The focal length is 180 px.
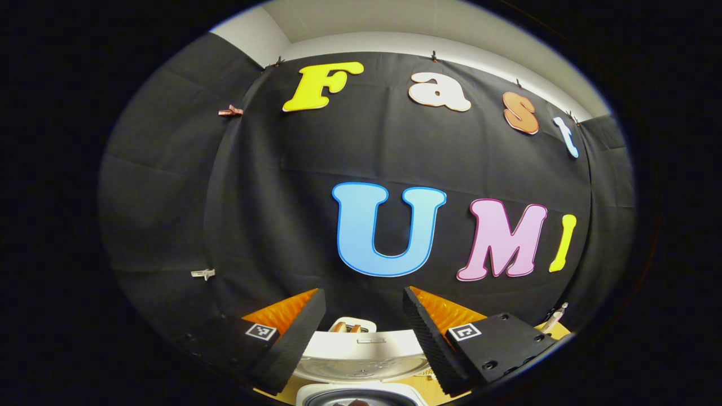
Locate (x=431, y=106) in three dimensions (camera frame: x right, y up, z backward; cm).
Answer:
(24.3, 40.0, -50.3)

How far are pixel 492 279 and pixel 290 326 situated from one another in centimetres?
63.4

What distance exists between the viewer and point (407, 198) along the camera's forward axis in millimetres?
515

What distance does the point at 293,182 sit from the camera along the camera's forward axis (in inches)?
22.09

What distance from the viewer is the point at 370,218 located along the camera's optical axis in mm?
529

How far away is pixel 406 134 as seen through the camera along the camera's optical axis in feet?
1.704

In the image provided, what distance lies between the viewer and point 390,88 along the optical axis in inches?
20.88

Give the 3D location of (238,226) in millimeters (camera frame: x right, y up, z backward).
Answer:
(-455, -80, -547)

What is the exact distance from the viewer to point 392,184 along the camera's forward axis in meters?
0.525

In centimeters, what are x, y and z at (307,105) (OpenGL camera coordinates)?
(-20.7, 44.2, -56.2)

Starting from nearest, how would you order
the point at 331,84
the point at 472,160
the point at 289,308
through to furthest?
1. the point at 289,308
2. the point at 472,160
3. the point at 331,84

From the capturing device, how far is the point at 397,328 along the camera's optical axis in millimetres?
475

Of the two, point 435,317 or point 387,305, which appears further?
point 387,305

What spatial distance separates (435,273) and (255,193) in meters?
0.664

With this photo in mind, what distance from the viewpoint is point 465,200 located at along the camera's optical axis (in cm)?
48.5

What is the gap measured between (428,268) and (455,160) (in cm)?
38.6

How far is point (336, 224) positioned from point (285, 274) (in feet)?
0.888

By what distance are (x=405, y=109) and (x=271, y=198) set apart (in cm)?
57.5

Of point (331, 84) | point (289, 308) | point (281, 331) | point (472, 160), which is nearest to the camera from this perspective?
point (281, 331)

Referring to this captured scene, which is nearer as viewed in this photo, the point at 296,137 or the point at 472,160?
the point at 472,160

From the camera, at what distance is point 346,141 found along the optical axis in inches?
21.51

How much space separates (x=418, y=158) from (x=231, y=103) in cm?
82.1

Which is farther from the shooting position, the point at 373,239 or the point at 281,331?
the point at 373,239
